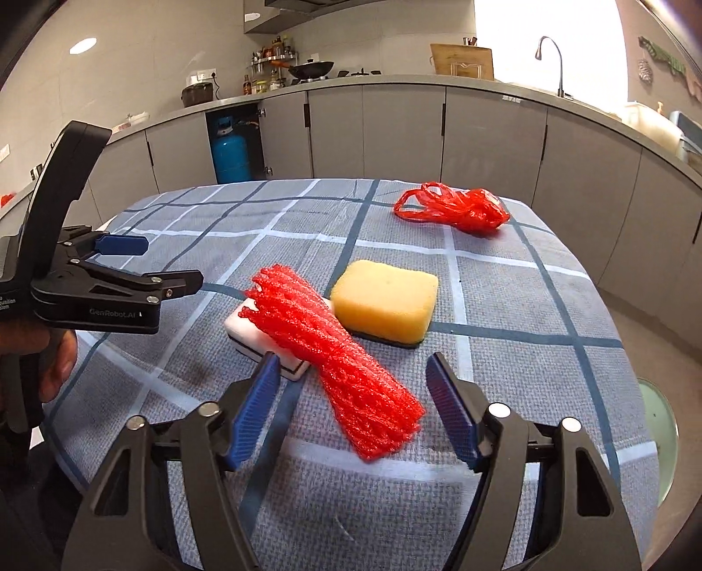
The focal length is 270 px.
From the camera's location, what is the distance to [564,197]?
775 millimetres

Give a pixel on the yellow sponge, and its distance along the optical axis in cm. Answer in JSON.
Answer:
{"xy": [385, 302], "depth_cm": 16.9}

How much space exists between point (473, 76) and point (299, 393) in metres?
1.61

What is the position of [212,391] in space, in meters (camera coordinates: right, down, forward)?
(-0.089, 0.065, 0.147)

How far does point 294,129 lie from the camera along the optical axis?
4.724ft

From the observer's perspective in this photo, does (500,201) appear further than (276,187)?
No

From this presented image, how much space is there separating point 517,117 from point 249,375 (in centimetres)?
114.4

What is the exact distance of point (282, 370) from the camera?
15.4 centimetres

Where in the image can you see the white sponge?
(245,325)

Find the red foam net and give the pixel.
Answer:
(334, 355)

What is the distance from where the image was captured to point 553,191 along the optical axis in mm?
797

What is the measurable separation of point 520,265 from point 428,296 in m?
0.15

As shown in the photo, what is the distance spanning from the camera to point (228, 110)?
1.45 metres

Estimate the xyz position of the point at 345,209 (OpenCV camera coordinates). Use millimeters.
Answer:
(-9, -103, 343)

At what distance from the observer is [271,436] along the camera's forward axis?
0.419ft

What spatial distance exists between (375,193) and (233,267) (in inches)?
9.38

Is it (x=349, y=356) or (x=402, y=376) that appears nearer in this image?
(x=349, y=356)

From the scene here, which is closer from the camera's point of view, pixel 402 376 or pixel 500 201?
pixel 402 376

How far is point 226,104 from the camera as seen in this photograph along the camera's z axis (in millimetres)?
1278

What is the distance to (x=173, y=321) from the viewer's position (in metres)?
0.20
